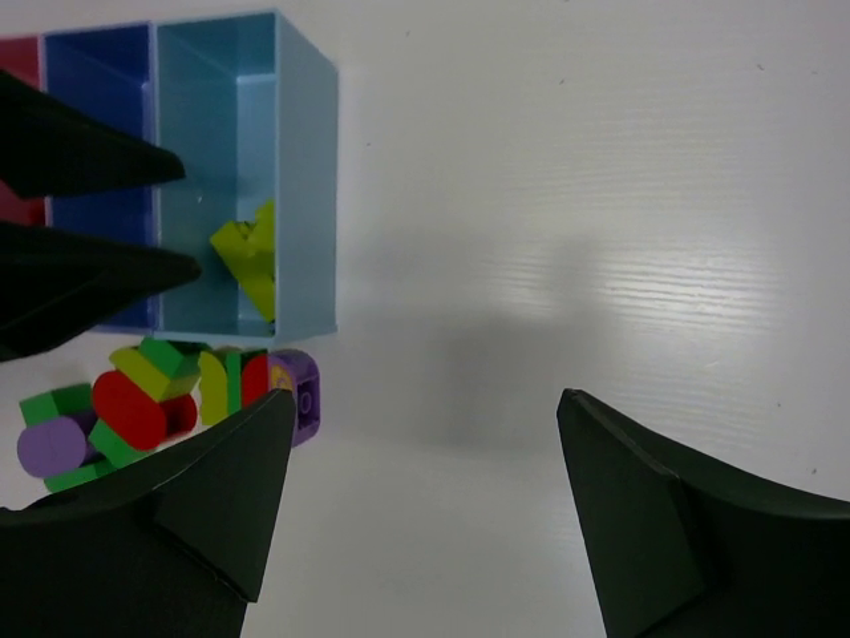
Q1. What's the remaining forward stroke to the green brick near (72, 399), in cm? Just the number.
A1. 12.4

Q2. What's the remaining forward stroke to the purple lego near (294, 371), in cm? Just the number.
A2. 10.4

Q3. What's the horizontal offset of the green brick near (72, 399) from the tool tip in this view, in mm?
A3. left: 256

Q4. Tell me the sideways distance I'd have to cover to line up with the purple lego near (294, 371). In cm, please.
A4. left: 8.0

